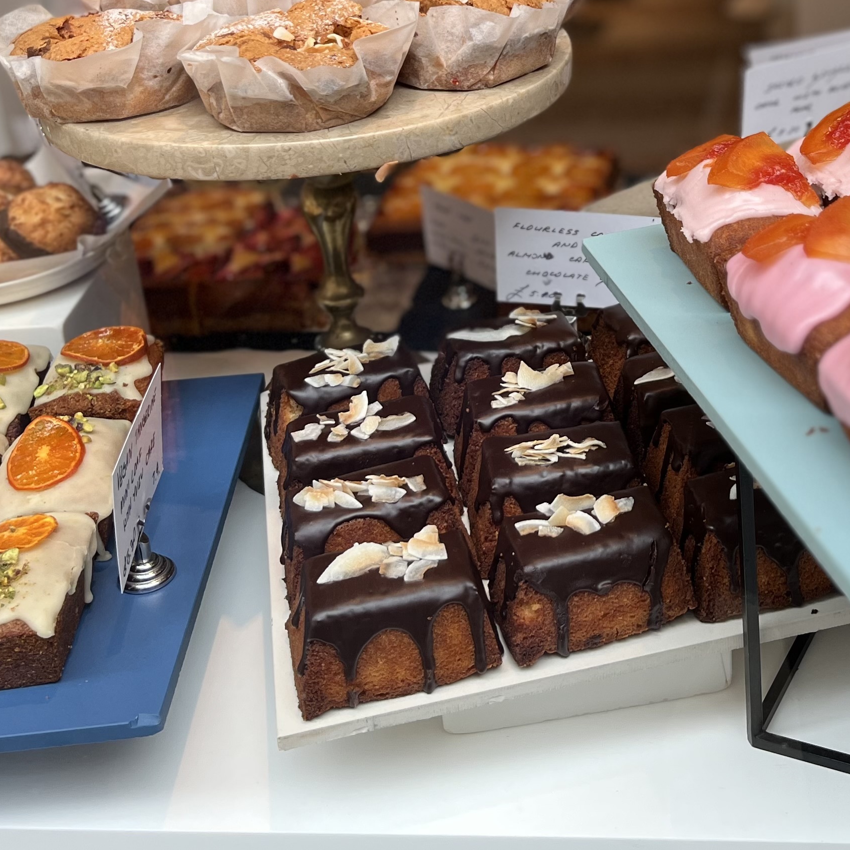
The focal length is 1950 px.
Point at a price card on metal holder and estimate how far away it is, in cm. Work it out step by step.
Pixel: (137, 476)
Edges: (120, 589), (157, 367)
Apparent size = √((157 − 120)² + (589 − 367)²) = 225 px
Actual size ≈ 8.9 cm
Distance = focal length × actual size ÷ apparent size = 1950 × 8.9 ÷ 225 = 77.1 cm
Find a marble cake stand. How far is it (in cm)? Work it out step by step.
Pixel: (316, 155)
Edges: (58, 147), (567, 86)
Apparent size = √((567 − 58)² + (147 − 86)²) = 513 px
Actual size ≈ 21.2 cm
Distance = focal length × actual size ÷ apparent size = 1950 × 21.2 ÷ 513 = 80.6 cm
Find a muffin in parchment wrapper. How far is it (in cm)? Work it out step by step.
Pixel: (308, 80)
Edges: (198, 90), (411, 40)
Apparent size = √((411 − 198)² + (90 − 40)²) = 219 px
Actual size ≈ 9.1 cm
Distance = focal length × actual size ÷ apparent size = 1950 × 9.1 ÷ 219 = 81.0 cm
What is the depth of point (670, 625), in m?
0.746
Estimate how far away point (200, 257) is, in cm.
102.4
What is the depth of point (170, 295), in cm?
100.6
